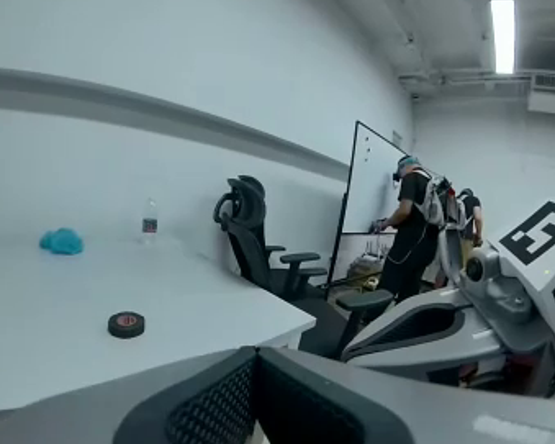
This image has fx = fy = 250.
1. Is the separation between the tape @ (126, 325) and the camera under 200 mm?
No.
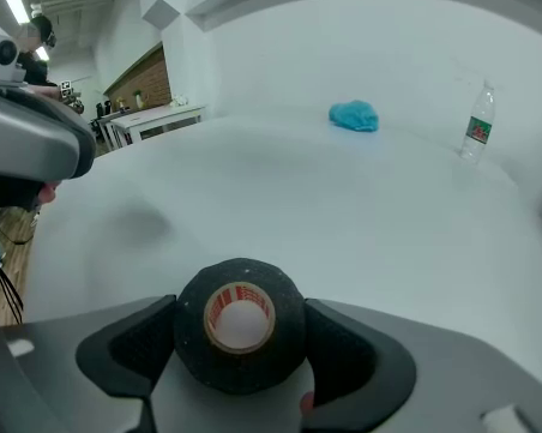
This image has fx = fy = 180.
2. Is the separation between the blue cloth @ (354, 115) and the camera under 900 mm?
Yes.
